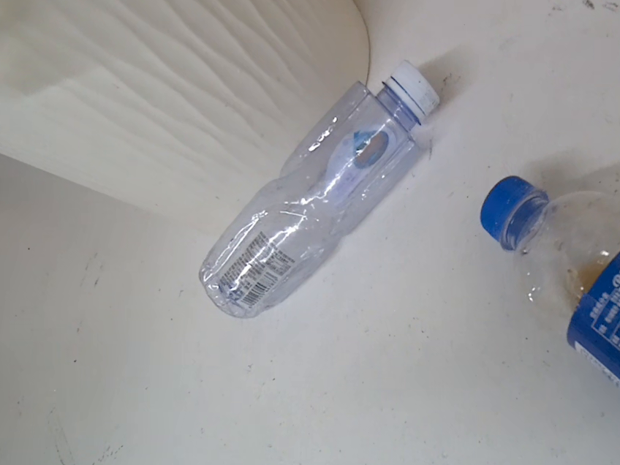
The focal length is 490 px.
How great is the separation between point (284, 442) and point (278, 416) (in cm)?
1.7

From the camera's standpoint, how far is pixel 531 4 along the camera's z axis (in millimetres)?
307

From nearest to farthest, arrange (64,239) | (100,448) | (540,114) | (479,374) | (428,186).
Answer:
(479,374) → (540,114) → (428,186) → (100,448) → (64,239)

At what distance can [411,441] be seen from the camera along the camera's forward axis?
0.253 metres

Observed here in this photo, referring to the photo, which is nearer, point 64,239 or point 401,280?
point 401,280

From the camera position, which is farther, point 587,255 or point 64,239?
point 64,239

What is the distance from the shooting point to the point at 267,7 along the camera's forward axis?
0.299m

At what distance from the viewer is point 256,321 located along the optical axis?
36.3 cm

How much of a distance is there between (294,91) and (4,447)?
42.3cm

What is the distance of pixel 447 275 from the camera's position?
0.901 feet

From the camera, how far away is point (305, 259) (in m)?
0.323

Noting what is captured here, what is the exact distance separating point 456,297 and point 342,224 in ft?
0.292

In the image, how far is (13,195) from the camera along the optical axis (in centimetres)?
72.1

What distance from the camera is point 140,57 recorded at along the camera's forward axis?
0.878 feet

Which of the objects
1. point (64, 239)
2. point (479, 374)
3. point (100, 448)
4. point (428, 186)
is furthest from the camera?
point (64, 239)

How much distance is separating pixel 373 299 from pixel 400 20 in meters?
0.203

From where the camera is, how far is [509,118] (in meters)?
0.286

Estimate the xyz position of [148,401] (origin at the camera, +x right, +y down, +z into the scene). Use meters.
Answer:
(-0.119, 0.123, 0.405)

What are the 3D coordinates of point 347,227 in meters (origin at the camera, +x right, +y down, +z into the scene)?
(0.027, -0.003, 0.323)

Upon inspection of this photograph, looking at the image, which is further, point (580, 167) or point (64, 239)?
point (64, 239)

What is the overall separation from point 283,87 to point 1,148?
0.486ft

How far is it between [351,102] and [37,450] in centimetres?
40.0

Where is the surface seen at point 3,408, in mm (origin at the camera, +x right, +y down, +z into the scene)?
(-286, 162, 539)
